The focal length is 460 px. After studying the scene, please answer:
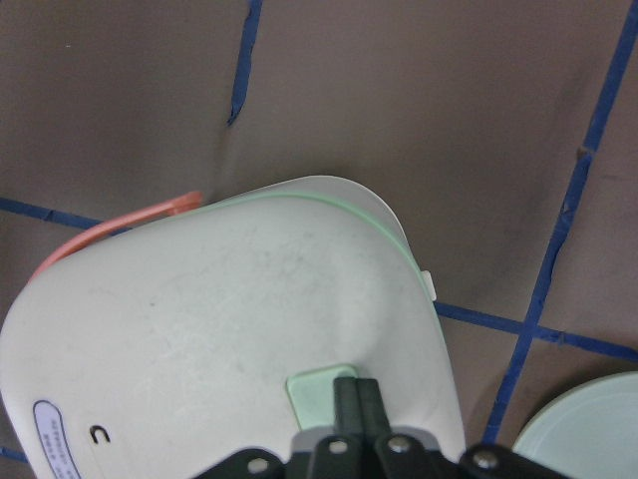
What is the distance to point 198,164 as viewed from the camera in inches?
13.69

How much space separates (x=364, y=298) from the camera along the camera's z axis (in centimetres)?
17.0

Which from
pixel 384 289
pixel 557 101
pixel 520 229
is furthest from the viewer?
pixel 520 229

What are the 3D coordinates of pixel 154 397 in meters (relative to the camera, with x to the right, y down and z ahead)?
(-0.066, 0.062, 0.178)

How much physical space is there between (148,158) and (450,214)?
0.23m

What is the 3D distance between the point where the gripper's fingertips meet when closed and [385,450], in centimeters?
4.8

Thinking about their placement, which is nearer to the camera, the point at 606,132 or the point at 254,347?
the point at 254,347

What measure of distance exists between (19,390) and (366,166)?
24.2 cm

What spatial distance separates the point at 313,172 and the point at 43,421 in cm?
22.2

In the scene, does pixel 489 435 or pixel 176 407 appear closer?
pixel 176 407

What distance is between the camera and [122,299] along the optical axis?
17.9 centimetres

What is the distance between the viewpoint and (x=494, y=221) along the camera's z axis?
1.085 feet

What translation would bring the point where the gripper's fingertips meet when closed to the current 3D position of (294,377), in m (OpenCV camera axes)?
(-0.022, -0.008, 0.011)

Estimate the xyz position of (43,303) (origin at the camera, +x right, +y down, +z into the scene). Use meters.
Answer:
(-0.114, 0.027, 0.186)

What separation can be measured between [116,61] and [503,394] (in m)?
0.39

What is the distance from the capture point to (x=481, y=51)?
1.011ft

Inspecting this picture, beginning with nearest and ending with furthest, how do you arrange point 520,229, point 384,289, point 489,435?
point 384,289, point 520,229, point 489,435

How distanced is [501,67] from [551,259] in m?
0.14

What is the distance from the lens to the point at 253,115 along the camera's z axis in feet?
1.10

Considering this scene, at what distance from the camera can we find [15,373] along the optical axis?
0.19 metres

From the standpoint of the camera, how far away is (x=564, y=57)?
0.993 ft

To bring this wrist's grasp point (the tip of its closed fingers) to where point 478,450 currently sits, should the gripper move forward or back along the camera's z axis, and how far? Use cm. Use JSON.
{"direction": "back", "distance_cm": 5.1}

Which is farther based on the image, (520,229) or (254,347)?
(520,229)

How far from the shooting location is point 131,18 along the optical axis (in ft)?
1.08

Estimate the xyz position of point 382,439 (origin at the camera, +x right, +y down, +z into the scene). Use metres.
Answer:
(0.015, 0.052, 0.117)

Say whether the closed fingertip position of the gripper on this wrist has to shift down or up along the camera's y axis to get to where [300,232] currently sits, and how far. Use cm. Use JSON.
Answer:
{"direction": "up", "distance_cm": 6.2}

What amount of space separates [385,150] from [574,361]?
213mm
